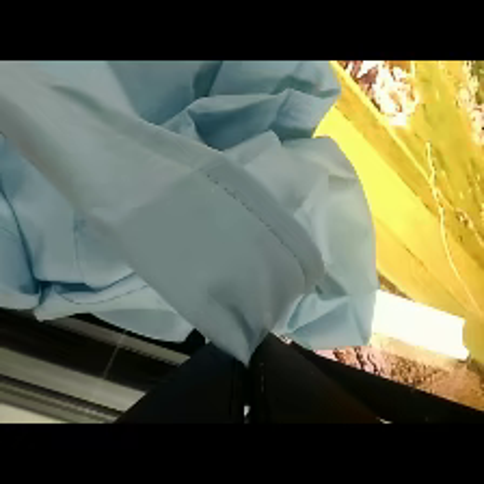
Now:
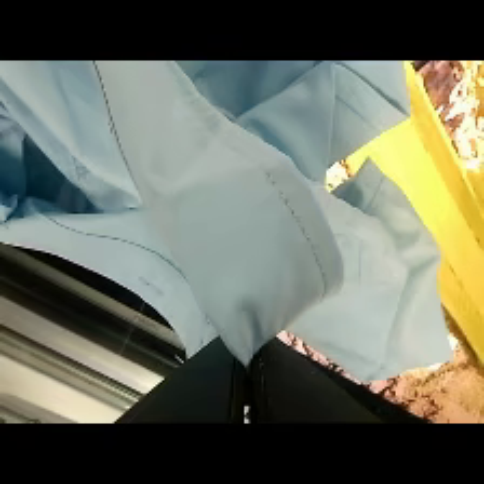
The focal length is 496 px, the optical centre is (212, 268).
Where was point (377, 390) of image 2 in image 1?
[353, 360]
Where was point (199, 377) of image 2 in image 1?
on the gripper
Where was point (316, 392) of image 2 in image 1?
on the gripper
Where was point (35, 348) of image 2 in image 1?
out of view
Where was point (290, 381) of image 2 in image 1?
on the gripper
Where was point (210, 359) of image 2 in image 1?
on the gripper
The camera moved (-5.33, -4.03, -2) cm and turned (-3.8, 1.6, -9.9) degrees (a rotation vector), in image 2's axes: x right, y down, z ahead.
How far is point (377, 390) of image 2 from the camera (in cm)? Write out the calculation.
Same point in image 1: (353, 360)
Lens distortion: small
Corrected for the turn = (353, 360) rotated by (3.8, -1.6, 9.9) degrees = (322, 347)
Shift in x = 322 − 377 = -55 px
Pixels from centre = 322 − 212 = 110 px
Depth = (focal length × move right − pixels from centre × move ahead) ÷ shift = (496 × (-5.33) − 110 × (-2)) ÷ (-55) = (-2643.68 − (-220)) ÷ (-55) = -2423.68 ÷ (-55) = 44.1 cm
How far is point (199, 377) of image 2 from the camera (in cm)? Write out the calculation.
Same point in image 1: it moves with the camera, so can't triangulate
Estimated depth ≈ 12.7 cm
